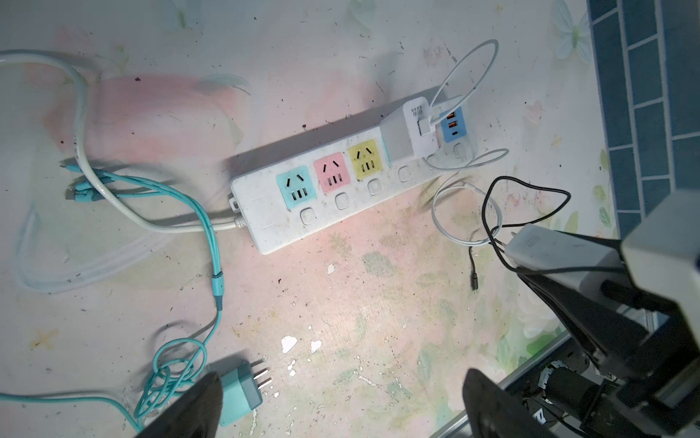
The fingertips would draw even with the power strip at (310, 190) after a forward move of 18.7 centimetres.
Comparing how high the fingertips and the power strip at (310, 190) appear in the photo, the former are lower.
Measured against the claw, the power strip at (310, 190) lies left.
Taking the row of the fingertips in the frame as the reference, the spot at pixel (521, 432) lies below it.
